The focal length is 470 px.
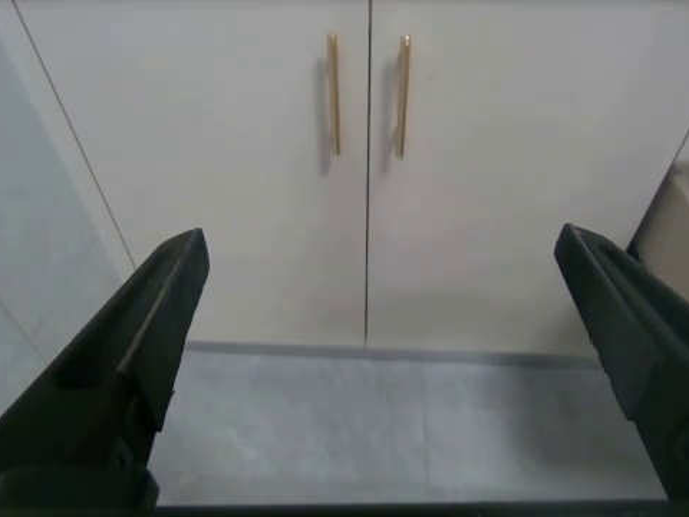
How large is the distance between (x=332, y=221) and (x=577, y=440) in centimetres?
65.3

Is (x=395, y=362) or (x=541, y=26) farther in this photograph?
(x=395, y=362)

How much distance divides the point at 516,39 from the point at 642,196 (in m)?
0.317

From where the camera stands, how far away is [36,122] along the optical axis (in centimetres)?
61.8

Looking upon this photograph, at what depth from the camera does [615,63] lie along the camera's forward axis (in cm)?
54.2

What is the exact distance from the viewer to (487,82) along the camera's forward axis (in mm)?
564

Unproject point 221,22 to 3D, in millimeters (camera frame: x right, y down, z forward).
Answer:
(-140, -270, 534)

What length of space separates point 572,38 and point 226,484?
0.888 metres

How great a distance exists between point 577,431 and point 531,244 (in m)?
0.435

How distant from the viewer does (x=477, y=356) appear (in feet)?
3.344

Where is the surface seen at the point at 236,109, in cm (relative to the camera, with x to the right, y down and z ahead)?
(-14.0, -19.2, 60.6)

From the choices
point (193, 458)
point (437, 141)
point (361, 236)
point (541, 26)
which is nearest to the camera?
point (541, 26)

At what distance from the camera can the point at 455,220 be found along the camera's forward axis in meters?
0.711

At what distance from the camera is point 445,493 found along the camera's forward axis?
823 mm

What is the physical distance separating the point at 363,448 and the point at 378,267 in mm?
372

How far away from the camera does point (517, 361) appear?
39.93 inches

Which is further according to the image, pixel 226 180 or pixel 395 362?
pixel 395 362

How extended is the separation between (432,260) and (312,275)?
0.677 ft

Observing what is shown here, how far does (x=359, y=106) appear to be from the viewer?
0.595 meters

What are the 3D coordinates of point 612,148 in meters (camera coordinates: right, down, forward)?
(0.360, -0.147, 0.617)

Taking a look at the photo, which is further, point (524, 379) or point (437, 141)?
point (524, 379)

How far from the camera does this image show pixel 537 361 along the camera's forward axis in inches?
39.74

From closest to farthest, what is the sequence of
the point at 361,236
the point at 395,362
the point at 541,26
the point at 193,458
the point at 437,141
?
1. the point at 541,26
2. the point at 437,141
3. the point at 361,236
4. the point at 193,458
5. the point at 395,362
